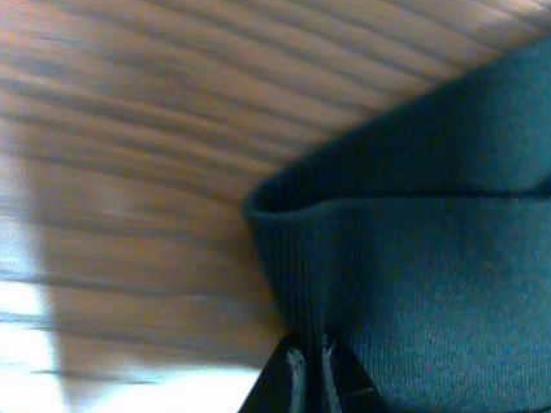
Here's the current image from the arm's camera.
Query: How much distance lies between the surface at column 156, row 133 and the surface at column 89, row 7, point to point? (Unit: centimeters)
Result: 2.4
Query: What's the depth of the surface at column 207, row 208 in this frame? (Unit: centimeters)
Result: 8.7
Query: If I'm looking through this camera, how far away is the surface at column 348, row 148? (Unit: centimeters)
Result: 8.7
